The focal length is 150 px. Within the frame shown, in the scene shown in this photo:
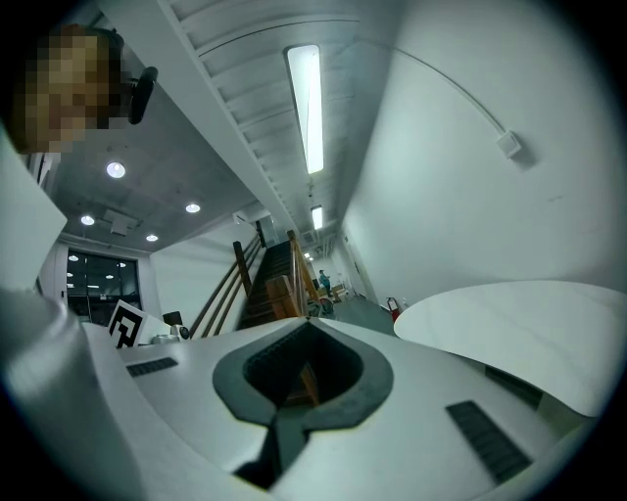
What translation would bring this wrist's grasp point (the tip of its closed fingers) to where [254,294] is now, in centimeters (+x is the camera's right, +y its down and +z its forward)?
(-129.4, 97.4, 298.4)

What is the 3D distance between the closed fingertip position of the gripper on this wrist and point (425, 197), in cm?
120.7

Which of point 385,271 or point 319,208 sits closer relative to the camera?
point 385,271

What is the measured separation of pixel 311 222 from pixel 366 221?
2054 mm

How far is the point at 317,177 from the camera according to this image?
225.6cm

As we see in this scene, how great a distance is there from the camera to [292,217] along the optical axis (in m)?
3.339

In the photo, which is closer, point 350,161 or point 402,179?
point 402,179

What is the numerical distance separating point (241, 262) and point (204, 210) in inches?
162.06

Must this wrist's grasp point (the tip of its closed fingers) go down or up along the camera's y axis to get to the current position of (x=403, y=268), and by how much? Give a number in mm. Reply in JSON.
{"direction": "down", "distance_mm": 195}

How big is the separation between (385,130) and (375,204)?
0.869 meters

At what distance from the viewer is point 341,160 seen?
79.45 inches

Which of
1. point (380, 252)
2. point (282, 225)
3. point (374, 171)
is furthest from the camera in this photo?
point (282, 225)

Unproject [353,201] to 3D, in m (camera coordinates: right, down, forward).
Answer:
(0.675, -0.787, 2.387)

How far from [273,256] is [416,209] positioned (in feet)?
13.915

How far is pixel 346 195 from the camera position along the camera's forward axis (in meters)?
2.576

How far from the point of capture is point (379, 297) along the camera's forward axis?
2888mm

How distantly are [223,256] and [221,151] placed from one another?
247.0 cm

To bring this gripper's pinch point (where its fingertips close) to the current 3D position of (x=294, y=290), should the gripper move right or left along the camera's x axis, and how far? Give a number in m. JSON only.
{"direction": "left", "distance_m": 0.198}

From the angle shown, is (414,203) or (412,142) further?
(414,203)

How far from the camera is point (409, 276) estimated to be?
4.989 feet

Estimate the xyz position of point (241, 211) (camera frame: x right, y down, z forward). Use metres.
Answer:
(-3.384, -1.710, 6.545)

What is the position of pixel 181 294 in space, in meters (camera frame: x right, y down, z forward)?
(-1.741, 0.615, 1.547)

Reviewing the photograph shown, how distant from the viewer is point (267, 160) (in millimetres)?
1584

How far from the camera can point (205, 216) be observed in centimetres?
585.6

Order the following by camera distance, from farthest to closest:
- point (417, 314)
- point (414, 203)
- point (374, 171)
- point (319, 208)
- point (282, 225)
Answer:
point (282, 225) > point (319, 208) > point (374, 171) > point (414, 203) > point (417, 314)

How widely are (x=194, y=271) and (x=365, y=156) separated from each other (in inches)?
111.50

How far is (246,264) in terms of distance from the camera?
3.517 meters
